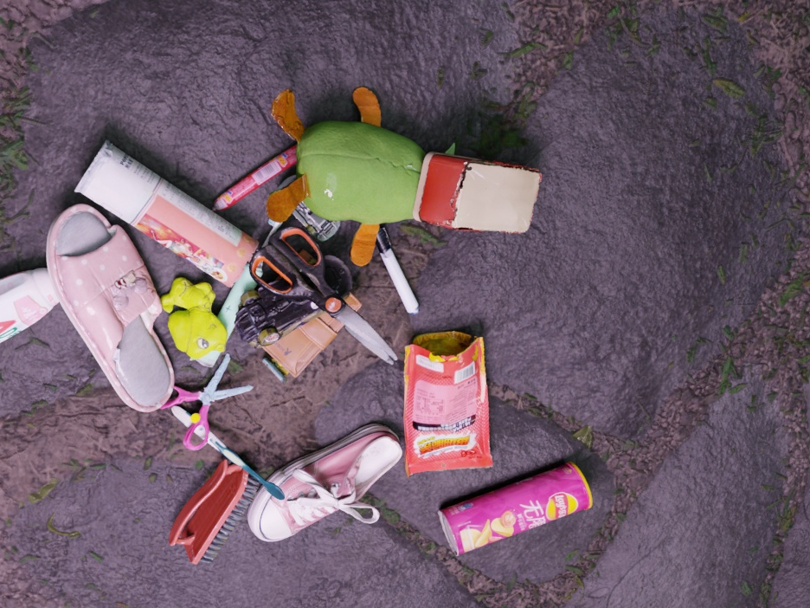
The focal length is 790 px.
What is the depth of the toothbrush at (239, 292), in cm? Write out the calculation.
Edges: (276, 222), (204, 366)
True span across the line of sight ≈ 20.4 cm
Span in pixels = sqrt((276 - 204)^2 + (366 - 222)^2) = 161 px
Distance = focal length * true span / span in pixels = 790 * 20.4 / 161 = 100.1 cm
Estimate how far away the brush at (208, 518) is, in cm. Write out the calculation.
Edges: (246, 472), (188, 559)
True span across the line of sight ≈ 14.2 cm
Span in pixels = sqrt((246 - 188)^2 + (559 - 472)^2) = 105 px
Distance = focal length * true span / span in pixels = 790 * 14.2 / 105 = 106.8 cm
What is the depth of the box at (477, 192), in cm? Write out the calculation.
Edges: (418, 183), (535, 203)
True span across the line of sight ≈ 14.5 cm
Span in pixels = sqrt((535 - 418)^2 + (203 - 183)^2) = 119 px
Distance = focal length * true span / span in pixels = 790 * 14.5 / 119 = 96.3 cm
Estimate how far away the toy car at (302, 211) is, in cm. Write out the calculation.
Edges: (281, 181), (332, 237)
True span across the line of sight ≈ 9.4 cm
Span in pixels = sqrt((332 - 281)^2 + (237 - 181)^2) = 76 px
Distance = focal length * true span / span in pixels = 790 * 9.4 / 76 = 97.7 cm
